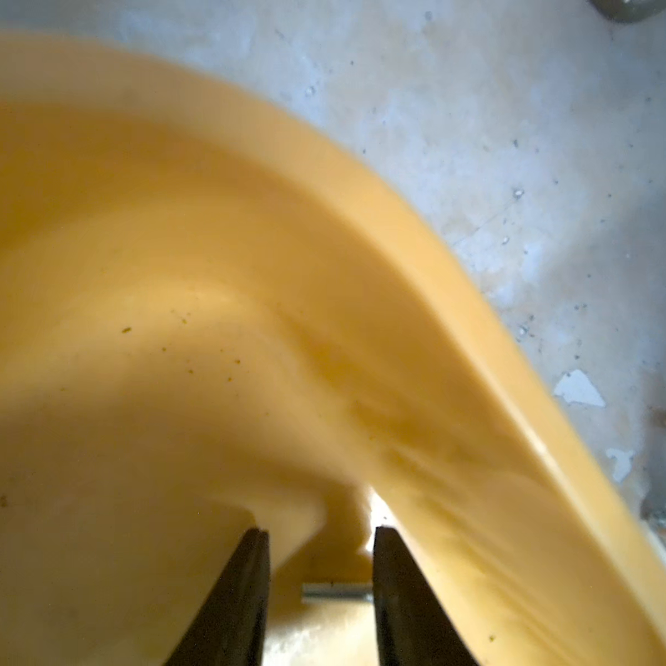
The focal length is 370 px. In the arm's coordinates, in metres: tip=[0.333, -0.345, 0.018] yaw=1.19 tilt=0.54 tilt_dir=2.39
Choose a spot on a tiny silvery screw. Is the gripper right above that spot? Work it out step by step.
Tiny silvery screw: pixel (664, 519)
Going straight down, the gripper lands at: (331, 538)
Gap right in the image: about 0.109 m
Gap up in the image: about -0.005 m (measured parallel to the ground, though from here the point appears above the landing spot)
Image right, in the arm's axes = (cos(yaw), sin(yaw)) = (cos(1.19), sin(1.19)) = (0.372, 0.928)
Image up, in the arm's axes = (-sin(yaw), cos(yaw)) = (-0.928, 0.372)
Move = gap right * image right + gap up * image up = 0.109 * (0.372, 0.928) + (-0.005) * (-0.928, 0.372) = (0.045, 0.099) m
New position = tip + move = (0.333, -0.345) + (0.045, 0.099) = (0.378, -0.246) m
Length of the move = sqrt(0.045^2 + 0.099^2) = 0.109 m
Lined up (within 0.02 m)? 0.109 >= 0.02, so no
